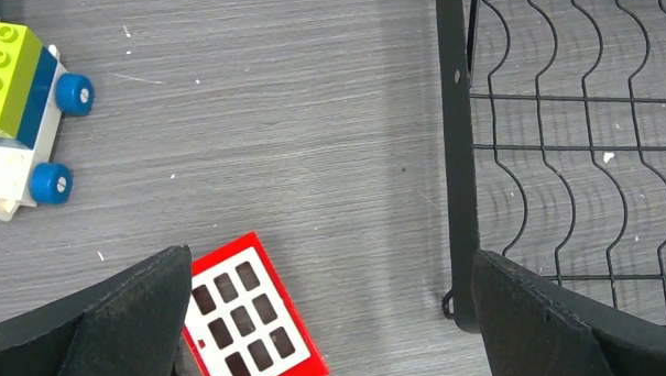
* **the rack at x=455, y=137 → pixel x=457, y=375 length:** 15.2 centimetres
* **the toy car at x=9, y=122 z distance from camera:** 27.2 centimetres
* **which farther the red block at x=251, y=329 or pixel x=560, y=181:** pixel x=560, y=181
